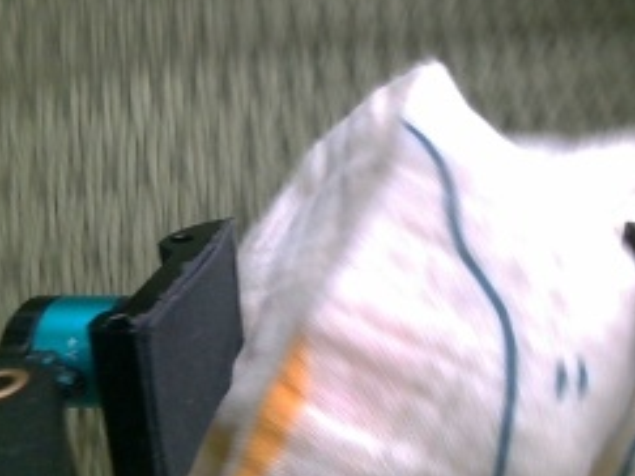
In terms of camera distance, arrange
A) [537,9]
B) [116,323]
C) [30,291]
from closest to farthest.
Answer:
1. [116,323]
2. [30,291]
3. [537,9]

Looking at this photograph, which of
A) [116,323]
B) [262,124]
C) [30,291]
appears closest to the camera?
[116,323]

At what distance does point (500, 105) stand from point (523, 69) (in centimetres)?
1.9

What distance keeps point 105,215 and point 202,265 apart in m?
0.095

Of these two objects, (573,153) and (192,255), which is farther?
(573,153)

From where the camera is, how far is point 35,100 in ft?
0.617

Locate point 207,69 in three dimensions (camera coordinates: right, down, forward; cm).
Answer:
(-3.6, -5.7, 19.4)

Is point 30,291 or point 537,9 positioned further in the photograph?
point 537,9

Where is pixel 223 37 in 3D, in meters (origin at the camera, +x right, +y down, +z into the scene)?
(-0.032, -0.069, 0.199)

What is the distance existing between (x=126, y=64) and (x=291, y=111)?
0.058 meters

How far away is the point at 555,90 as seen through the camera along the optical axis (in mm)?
189

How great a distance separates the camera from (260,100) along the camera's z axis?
188 millimetres

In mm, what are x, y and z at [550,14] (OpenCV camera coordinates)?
(87, -84, 204)

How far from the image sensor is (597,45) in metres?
0.197

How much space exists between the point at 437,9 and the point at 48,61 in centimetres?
13.6

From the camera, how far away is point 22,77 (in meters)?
0.192

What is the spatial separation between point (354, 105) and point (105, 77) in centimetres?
8.2

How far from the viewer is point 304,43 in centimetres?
19.8

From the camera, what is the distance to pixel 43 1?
8.11 inches

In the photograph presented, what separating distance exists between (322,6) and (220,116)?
0.194 feet

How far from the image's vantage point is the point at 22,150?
0.180m

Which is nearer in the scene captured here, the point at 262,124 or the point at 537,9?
the point at 262,124

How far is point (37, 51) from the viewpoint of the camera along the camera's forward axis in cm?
19.7
